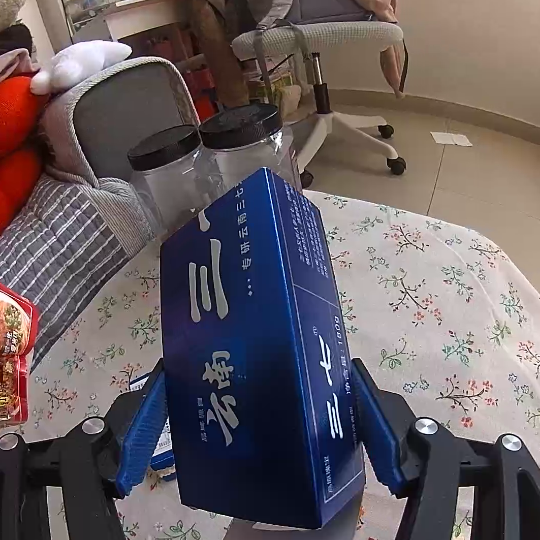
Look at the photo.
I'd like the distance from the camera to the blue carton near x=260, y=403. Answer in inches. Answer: 3.0 in
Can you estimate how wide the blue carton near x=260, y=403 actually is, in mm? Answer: 61 mm
